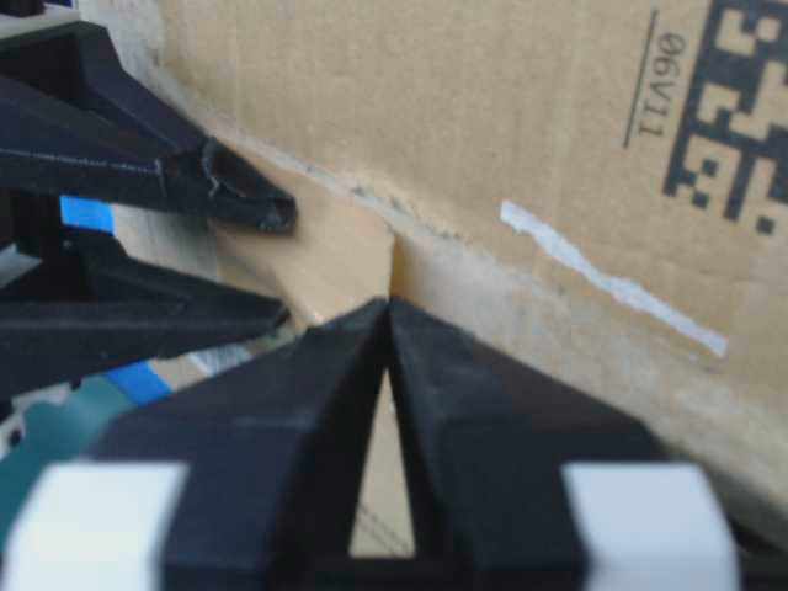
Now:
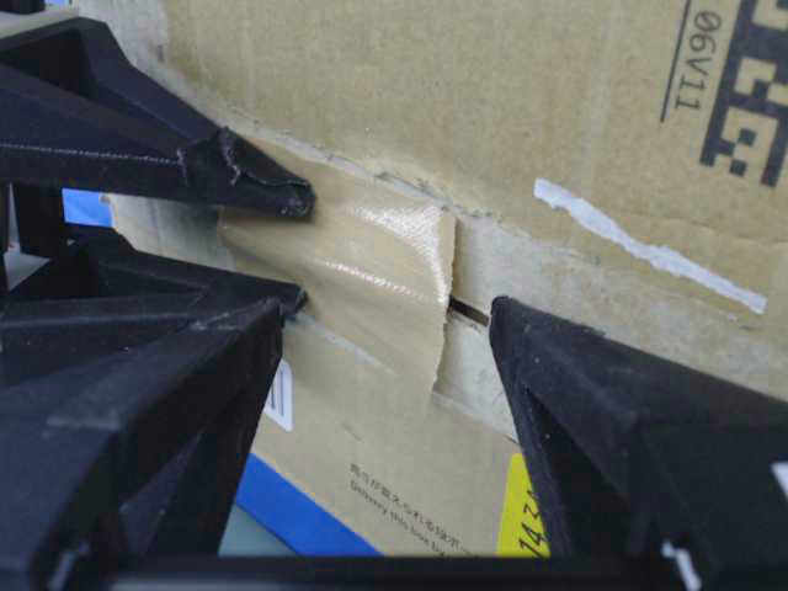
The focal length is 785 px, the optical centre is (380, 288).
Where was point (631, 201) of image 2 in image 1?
[594, 229]
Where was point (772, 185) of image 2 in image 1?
[734, 219]
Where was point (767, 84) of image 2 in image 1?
[730, 112]
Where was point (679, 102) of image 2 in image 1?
[642, 128]
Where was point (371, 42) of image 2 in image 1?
[349, 54]
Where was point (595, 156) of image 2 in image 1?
[559, 181]
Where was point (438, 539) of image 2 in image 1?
hidden
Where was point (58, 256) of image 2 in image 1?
[48, 258]
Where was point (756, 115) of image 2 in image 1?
[718, 144]
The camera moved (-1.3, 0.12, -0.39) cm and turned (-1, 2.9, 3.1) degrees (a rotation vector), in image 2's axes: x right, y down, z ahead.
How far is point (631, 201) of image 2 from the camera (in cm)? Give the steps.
Match in image 1: (594, 229)
Lens distortion: small
Without the rotation = (594, 229) rotated by (1, -2.9, -3.1) degrees = (548, 206)
Shift in x = 548 - 631 = -83 px
Pixels from centre = 548 - 380 = 168 px
Depth = (focal length × move right - pixels from centre × move ahead) / shift = (785 × (-1.3) - 168 × (-0.39)) / (-83) = (-1020.5 - (-65.52)) / (-83) = -954.98 / (-83) = 11.5 cm
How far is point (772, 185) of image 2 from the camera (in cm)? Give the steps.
Match in image 1: (734, 219)
Lens distortion: small
Without the rotation = (734, 219) rotated by (1, -2.9, -3.1) degrees = (683, 189)
Shift in x = 683 - 772 = -89 px
Pixels from centre = 683 - 380 = 303 px
Depth = (focal length × move right - pixels from centre × move ahead) / shift = (785 × (-1.3) - 303 × (-0.39)) / (-89) = (-1020.5 - (-118.17)) / (-89) = -902.33 / (-89) = 10.1 cm
